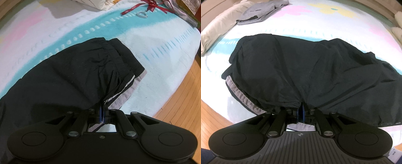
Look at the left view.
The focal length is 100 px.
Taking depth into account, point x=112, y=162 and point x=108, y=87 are 121 mm apart.
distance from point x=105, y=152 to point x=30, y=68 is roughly 242 mm
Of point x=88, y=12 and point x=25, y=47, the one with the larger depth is point x=88, y=12.
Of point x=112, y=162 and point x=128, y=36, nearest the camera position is point x=112, y=162.
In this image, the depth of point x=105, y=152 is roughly 42 mm.
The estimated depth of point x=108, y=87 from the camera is 152 mm.
